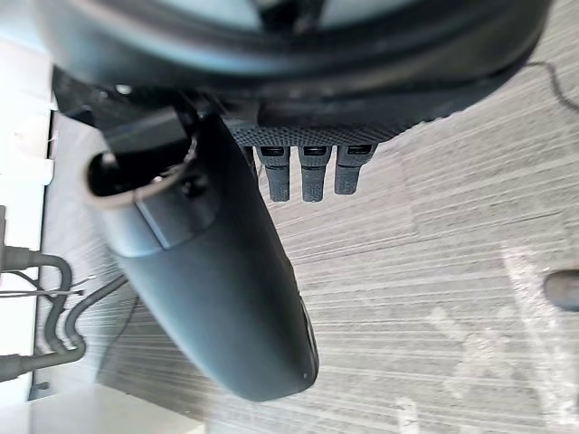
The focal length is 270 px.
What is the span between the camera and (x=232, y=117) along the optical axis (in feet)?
0.205

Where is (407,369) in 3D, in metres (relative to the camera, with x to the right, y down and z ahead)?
(0.246, 0.323, 0.597)

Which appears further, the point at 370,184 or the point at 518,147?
the point at 370,184

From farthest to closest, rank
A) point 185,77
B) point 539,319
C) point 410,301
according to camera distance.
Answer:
point 410,301 > point 539,319 > point 185,77

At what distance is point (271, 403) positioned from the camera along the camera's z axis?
818 mm

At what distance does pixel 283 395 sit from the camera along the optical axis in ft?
0.245

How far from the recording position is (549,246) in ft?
1.540

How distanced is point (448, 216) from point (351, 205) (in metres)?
0.224

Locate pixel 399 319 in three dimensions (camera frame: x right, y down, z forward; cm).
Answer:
(23.6, 22.1, 61.5)

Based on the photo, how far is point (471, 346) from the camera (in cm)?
52.9

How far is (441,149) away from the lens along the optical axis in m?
0.589

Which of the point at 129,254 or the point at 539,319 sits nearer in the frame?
the point at 129,254

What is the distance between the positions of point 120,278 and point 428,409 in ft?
3.760

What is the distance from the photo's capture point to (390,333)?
2.055ft

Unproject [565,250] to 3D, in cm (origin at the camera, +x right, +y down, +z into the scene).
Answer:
(45.9, 4.9, 45.6)

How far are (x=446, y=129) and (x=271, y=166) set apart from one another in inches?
23.22

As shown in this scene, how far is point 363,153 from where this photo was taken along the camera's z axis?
114 millimetres

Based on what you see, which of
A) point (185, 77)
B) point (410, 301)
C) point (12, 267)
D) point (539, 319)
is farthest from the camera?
point (12, 267)

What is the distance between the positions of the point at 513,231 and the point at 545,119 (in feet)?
0.688

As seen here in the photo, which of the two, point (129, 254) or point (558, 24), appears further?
point (558, 24)

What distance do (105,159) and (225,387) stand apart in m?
0.058

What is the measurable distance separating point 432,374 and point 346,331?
0.672 ft

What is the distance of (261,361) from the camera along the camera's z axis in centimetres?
6.3
